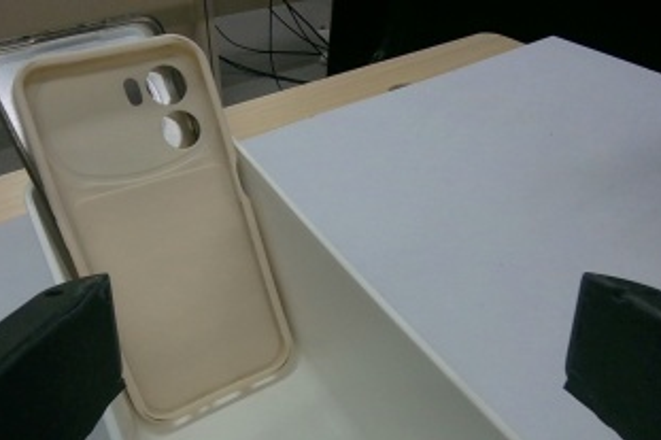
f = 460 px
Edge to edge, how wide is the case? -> 8.3cm
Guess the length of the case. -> 17.3cm
